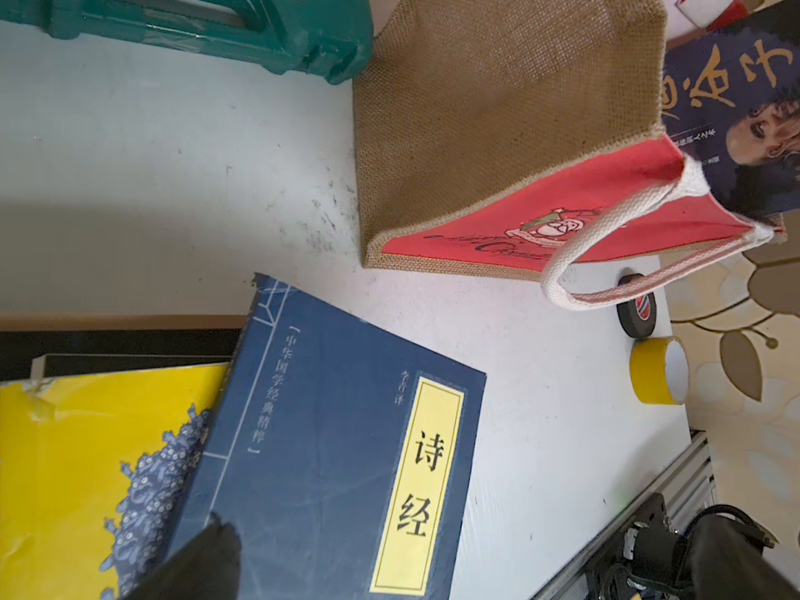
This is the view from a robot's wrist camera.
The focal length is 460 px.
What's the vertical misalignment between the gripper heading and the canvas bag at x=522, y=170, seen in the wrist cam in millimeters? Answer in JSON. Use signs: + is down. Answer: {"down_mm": -23}
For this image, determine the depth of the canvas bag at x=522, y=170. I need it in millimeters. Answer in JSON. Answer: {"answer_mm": 271}
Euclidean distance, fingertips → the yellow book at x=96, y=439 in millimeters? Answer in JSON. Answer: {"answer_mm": 134}
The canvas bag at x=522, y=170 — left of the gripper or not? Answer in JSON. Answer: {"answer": false}
